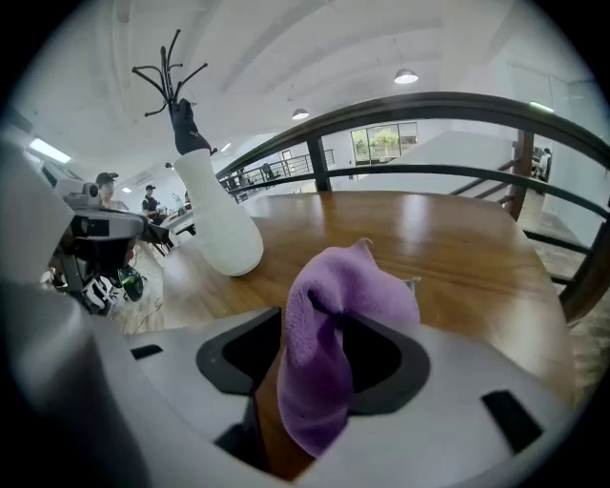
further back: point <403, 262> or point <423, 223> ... point <423, 223>
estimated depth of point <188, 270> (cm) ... 31
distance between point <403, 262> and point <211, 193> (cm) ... 29
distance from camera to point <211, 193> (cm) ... 18
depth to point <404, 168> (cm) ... 42
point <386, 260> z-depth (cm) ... 18
